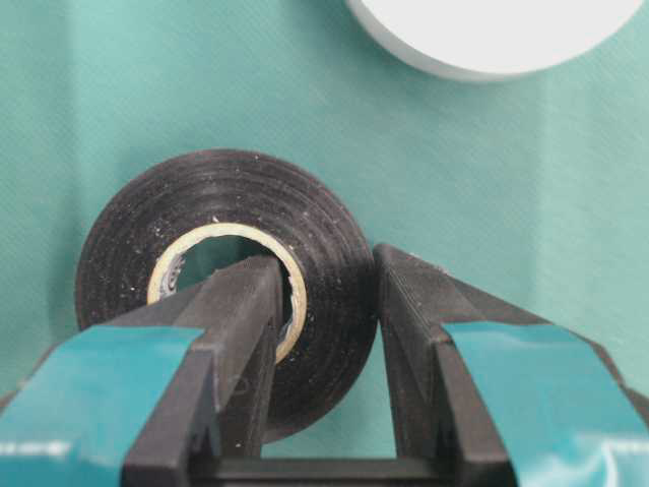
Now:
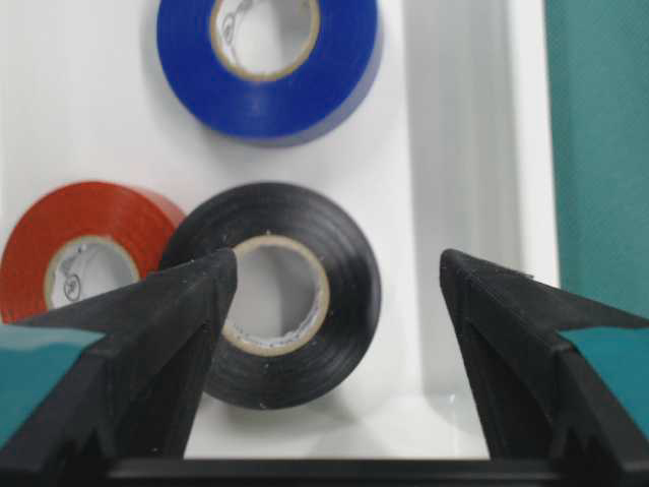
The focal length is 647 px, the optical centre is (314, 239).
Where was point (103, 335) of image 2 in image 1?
on the gripper
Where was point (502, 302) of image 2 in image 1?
on the gripper
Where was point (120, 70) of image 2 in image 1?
out of view
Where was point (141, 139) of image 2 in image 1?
out of view
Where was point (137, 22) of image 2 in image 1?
out of view
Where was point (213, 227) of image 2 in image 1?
moved
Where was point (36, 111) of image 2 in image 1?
out of view
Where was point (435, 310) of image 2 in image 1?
out of view
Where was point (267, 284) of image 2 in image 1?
out of view
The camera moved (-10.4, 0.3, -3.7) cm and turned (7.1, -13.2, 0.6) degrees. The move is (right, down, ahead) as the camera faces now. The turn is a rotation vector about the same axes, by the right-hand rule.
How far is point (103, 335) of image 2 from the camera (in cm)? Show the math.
Match in image 1: it moves with the camera, so can't triangulate
Estimated depth: about 10.3 cm
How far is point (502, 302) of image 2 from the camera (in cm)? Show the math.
Match in image 1: it moves with the camera, so can't triangulate
Estimated depth: about 12.1 cm
